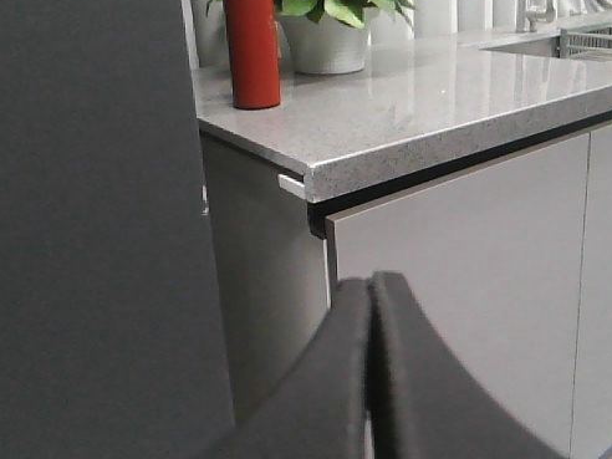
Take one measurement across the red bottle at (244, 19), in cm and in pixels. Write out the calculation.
True span ~ 6.3 cm
Edges: (225, 22), (273, 17)
Span in the image = sqrt((273 - 225)**2 + (22 - 17)**2) = 48 px
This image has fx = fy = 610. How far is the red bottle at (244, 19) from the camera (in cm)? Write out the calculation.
Depth = focal length * true span / span in the image = 610 * 6.3 / 48 = 80.1 cm
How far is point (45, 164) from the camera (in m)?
0.428
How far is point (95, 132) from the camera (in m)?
0.446
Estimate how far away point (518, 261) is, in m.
0.855
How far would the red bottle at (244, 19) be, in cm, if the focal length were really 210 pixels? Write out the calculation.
Depth = focal length * true span / span in the image = 210 * 6.3 / 48 = 27.6 cm
